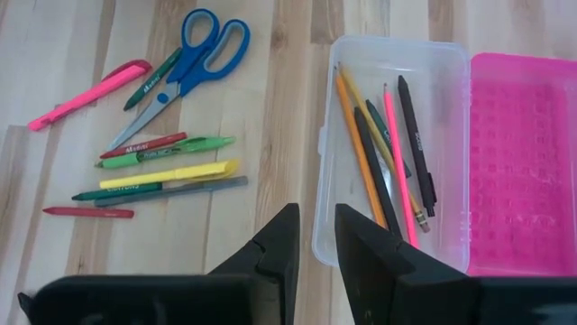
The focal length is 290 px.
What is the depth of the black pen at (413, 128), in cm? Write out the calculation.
True size: about 14.4 cm
Edges: (402, 77), (433, 216)
Size in the image = sqrt((433 - 402)^2 + (216 - 77)^2) = 142 px
Distance from the camera = focal length * true size / size in the image = 290 * 14.4 / 142 = 29.4 cm
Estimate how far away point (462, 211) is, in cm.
25.5
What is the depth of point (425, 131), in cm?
30.0
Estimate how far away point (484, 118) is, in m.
0.302
